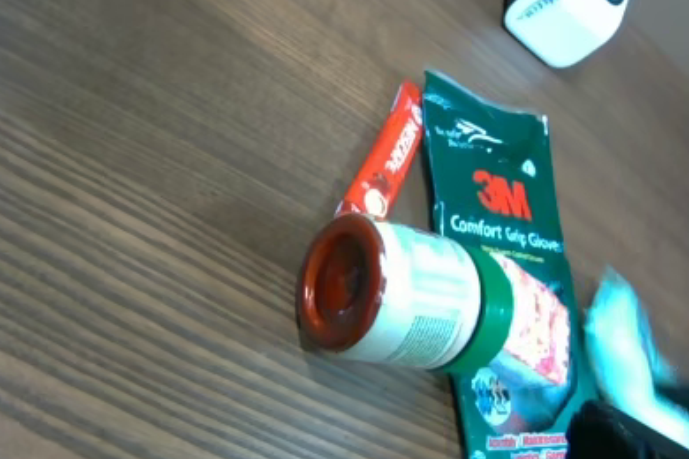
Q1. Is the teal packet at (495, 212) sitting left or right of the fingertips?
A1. right

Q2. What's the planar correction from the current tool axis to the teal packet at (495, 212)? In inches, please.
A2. right by 5.6 and down by 3.2

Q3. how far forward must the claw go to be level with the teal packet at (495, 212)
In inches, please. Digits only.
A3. 10.6

